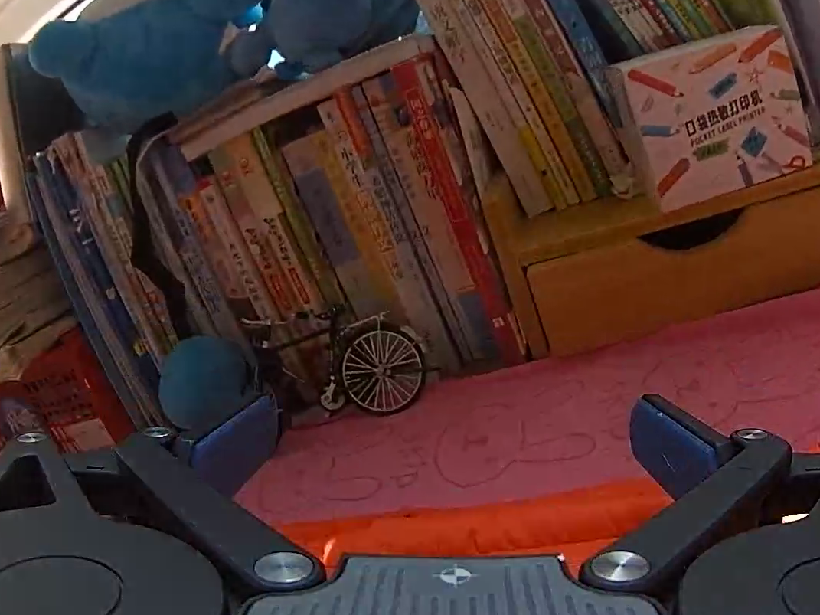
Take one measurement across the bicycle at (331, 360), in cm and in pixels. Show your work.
Actual span ~ 8.0 cm
Opposite edges: (329, 411), (335, 306)
Span in the image = sqrt((335 - 329)**2 + (411 - 306)**2) = 105 px
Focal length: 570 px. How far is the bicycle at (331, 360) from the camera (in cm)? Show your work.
Distance = focal length * actual span / span in the image = 570 * 8.0 / 105 = 43.4 cm
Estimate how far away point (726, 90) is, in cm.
30.8
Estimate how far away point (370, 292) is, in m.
0.445
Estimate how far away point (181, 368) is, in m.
0.397
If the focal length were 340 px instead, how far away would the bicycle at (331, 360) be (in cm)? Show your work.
Distance = focal length * actual span / span in the image = 340 * 8.0 / 105 = 25.9 cm
